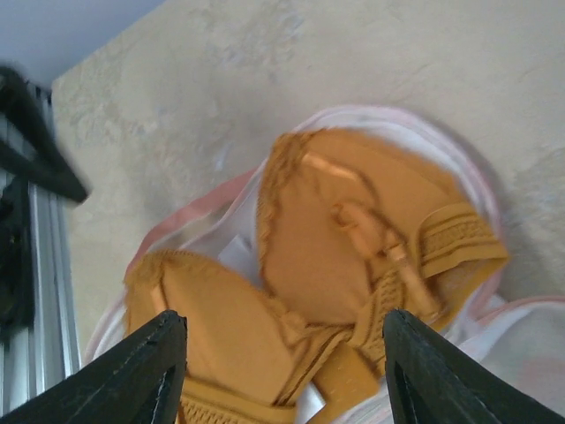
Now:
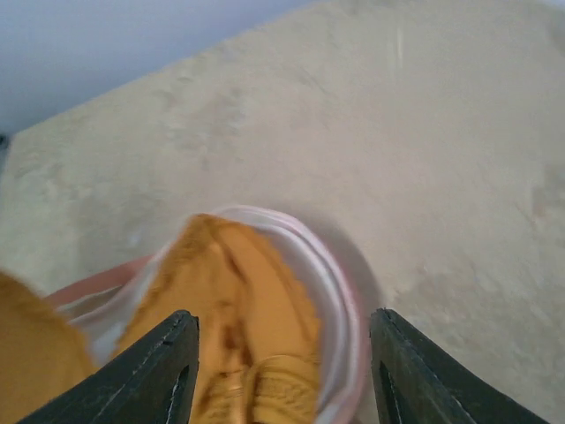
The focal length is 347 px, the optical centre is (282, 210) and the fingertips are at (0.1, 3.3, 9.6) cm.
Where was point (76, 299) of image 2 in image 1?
[182, 226]
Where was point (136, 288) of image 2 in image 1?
[246, 202]
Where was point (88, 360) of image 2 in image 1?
[218, 274]
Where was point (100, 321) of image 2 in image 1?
[218, 238]
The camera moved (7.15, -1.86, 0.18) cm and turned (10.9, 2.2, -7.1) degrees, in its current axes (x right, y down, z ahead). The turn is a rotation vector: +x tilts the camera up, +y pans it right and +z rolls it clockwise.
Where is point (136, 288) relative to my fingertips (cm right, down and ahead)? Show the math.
Match in image 1: (246, 202)
Lens distortion: small
Corrected for the turn = (246, 202) rotated by (-10.9, -2.2, 7.1) degrees = (229, 263)
Parallax in x = 229 - 136 = 93 px
Pixels from centre = 229 - 282 = -53 px
Depth = (focal length * move right - pixels from centre * move ahead) / parallax = (347 * 7.15 - (-53) * 0.18) / 93 = (2481.05 - (-9.54)) / 93 = 2490.59 / 93 = 26.8 cm
Right of the camera = (x - centre x) * depth / focal length = (136 - 282) * 26.8 / 347 = -11.3 cm
Down from the camera = (y - centre y) * depth / focal length = (288 - 210) * 26.8 / 347 = 6.0 cm
Offset = (right, down, depth) - fingertips = (-11.3, 6.0, 26.8) - (0.1, 3.3, 9.6) = (-11.4, 2.7, 17.2) cm
If I closed now, would that point be between the fingertips? no
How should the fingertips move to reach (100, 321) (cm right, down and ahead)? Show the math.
Match in image 1: (218, 238)
Lens distortion: small
Corrected for the turn = (218, 238) rotated by (-10.9, -2.2, 7.1) degrees = (195, 297)
Parallax in x = 195 - 100 = 95 px
Pixels from centre = 195 - 282 = -87 px
Depth = (focal length * move right - pixels from centre * move ahead) / parallax = (347 * 7.15 - (-87) * 0.18) / 95 = (2481.05 - (-15.66)) / 95 = 2496.71 / 95 = 26.3 cm
Right of the camera ~ -14.0 cm
Down from the camera ~ 8.6 cm
Offset = (right, down, depth) - fingertips = (-14.0, 8.6, 26.3) - (0.1, 3.3, 9.6) = (-14.1, 5.3, 16.7) cm
If I closed now, would that point be between the fingertips? no
